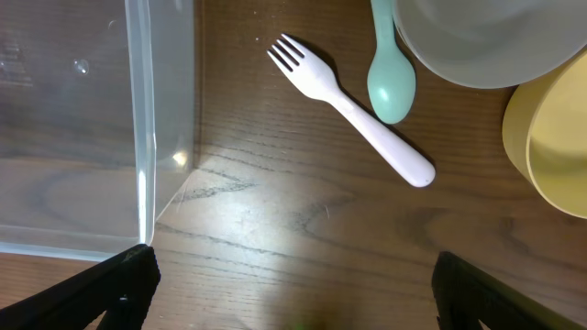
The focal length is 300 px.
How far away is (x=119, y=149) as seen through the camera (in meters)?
0.242

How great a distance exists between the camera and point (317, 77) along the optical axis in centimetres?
20.8

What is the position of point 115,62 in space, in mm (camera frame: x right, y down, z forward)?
(-131, -75, 220)

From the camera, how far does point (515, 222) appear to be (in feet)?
0.812

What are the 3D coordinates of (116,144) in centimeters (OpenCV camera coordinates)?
(-14.2, -1.6, 24.1)

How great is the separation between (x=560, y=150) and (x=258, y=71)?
9.23 inches

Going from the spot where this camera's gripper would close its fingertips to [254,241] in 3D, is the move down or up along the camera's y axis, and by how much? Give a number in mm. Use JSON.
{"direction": "down", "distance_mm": 34}

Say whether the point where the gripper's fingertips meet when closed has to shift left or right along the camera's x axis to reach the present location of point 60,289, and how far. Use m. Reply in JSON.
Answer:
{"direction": "left", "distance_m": 0.049}

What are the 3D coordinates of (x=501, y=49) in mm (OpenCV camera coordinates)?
(138, -75, 193)

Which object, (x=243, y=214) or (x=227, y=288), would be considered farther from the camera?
(x=227, y=288)

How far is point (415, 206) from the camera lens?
247 millimetres

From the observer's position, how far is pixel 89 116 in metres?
0.234

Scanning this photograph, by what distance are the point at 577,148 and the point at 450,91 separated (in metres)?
0.106

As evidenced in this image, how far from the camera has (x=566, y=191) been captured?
0.207 metres

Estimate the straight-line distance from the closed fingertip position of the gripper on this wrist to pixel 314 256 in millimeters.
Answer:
181

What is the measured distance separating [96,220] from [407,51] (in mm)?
294

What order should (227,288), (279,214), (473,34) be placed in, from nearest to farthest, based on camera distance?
(473,34)
(279,214)
(227,288)

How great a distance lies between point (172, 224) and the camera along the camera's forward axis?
0.264 meters

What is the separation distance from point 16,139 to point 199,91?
0.162 m

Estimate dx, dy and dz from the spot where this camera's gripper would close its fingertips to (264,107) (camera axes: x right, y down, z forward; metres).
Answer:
(-0.020, -0.078, 0.132)

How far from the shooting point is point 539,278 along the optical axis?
0.865 ft

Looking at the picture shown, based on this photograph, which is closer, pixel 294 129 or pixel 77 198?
pixel 294 129

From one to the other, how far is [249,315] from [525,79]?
0.293 m

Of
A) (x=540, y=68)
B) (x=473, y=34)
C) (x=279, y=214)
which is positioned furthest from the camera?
(x=279, y=214)

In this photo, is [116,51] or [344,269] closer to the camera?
[116,51]

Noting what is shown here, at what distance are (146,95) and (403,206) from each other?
223 mm

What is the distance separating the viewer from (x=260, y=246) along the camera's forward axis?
0.267 m
